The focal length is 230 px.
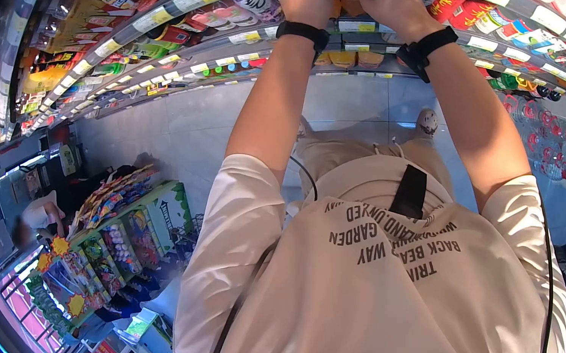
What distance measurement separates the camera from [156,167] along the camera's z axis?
1.81 m

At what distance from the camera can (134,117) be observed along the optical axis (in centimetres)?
169.4

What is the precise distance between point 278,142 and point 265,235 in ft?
0.41

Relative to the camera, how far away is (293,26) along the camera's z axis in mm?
282

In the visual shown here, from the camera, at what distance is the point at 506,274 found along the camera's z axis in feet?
0.42

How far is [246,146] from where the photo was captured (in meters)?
0.30

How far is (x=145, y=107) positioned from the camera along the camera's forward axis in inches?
63.67

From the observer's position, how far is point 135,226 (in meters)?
1.34

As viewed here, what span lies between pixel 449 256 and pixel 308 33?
340mm

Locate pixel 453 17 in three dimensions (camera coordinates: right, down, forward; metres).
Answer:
(0.351, -0.352, 0.307)

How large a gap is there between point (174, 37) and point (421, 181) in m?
0.63

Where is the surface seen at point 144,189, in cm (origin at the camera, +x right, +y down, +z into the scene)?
(-109.2, 9.8, 158.8)

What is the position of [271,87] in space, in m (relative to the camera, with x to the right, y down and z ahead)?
(-0.018, -0.118, 0.295)

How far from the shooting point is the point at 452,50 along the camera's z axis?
190 mm

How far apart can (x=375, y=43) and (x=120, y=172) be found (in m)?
1.81

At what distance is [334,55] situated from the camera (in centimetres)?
87.6
